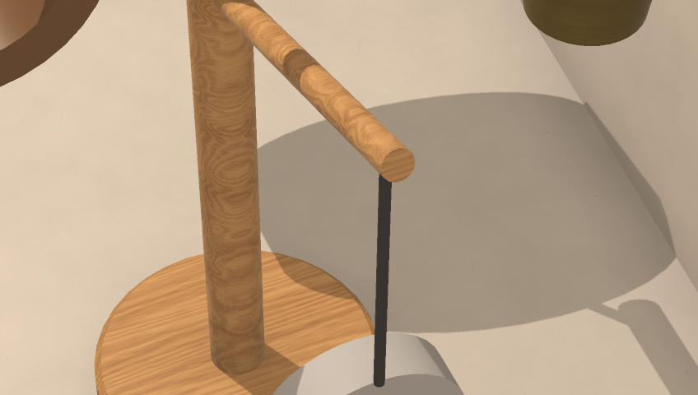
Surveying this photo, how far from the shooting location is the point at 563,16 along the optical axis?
0.722 meters

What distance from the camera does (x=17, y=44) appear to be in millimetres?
682

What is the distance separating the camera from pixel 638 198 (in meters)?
0.934

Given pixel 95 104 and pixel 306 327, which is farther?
pixel 95 104

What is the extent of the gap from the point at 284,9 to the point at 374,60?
0.059 meters

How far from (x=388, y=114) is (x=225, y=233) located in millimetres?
208

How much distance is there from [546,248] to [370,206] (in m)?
0.083

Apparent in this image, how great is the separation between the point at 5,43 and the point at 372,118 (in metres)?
0.154

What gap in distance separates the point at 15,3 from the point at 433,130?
0.316 meters

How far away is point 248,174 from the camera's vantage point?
2.495ft

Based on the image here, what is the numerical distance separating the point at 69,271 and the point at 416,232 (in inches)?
6.20

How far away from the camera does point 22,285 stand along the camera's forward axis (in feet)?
2.940

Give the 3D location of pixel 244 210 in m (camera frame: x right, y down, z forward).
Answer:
(-0.040, 0.005, 0.773)

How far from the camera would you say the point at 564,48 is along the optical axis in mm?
982

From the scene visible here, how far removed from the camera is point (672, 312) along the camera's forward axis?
88.8 cm

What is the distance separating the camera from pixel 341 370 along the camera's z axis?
0.667 metres

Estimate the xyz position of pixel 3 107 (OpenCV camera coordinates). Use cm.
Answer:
(-16.6, -4.3, 97.1)

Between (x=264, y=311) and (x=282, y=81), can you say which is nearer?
(x=264, y=311)

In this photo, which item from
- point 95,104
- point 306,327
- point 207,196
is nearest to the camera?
point 207,196

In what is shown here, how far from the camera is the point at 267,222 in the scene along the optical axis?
3.026ft

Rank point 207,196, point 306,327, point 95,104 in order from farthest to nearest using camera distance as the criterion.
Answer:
1. point 95,104
2. point 306,327
3. point 207,196

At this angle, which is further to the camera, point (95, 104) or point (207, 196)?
point (95, 104)

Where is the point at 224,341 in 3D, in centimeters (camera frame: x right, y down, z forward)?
(-5.1, 5.9, 83.1)
